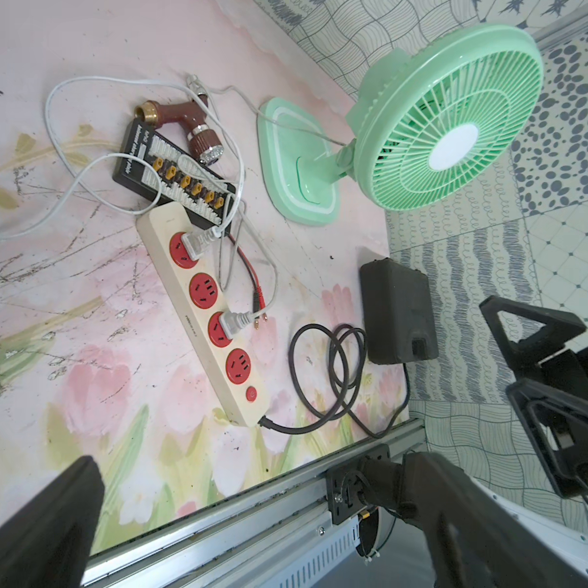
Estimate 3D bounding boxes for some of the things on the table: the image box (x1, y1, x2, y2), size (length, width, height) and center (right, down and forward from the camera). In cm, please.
beige power strip: [136, 202, 270, 427], [24.3, 4.7, 3.2], [-10.0, 2.8, 36.0] cm

